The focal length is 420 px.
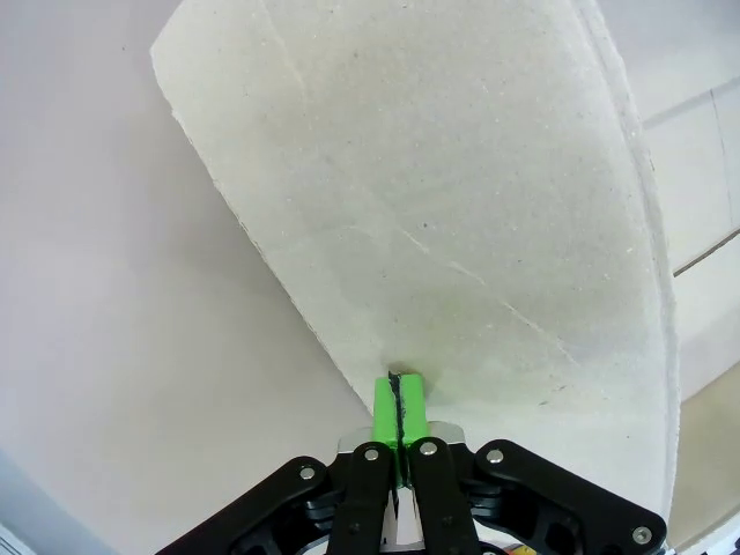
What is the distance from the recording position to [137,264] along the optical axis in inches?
7.34

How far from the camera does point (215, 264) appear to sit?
0.19 m

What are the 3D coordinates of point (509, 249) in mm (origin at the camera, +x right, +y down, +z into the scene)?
(37, -13, 113)

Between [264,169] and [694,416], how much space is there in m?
0.34

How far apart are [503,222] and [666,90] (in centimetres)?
14.7

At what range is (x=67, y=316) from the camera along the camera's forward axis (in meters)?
0.20

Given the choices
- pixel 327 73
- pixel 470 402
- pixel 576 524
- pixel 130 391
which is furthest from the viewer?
pixel 130 391

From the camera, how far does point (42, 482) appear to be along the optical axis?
27.1 cm

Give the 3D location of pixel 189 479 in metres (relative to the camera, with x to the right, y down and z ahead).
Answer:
(-0.135, 0.132, 0.261)

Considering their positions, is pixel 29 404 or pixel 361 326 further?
pixel 29 404

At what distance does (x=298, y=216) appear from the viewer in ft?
0.44

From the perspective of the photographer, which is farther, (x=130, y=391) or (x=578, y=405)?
(x=130, y=391)

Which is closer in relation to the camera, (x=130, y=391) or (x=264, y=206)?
(x=264, y=206)

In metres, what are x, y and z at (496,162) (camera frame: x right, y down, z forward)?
(0.031, -0.034, 0.100)

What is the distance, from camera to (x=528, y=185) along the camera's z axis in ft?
0.33

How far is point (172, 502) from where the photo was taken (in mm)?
275

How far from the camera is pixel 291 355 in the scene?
0.21 metres

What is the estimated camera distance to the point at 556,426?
0.14 meters

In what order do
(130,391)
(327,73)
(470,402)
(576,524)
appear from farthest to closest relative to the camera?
(130,391), (470,402), (327,73), (576,524)

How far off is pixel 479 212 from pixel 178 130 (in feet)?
0.44

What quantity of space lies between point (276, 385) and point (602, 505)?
0.18 metres

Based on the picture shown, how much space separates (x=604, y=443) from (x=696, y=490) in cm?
16.5

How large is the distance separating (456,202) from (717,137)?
0.19 metres
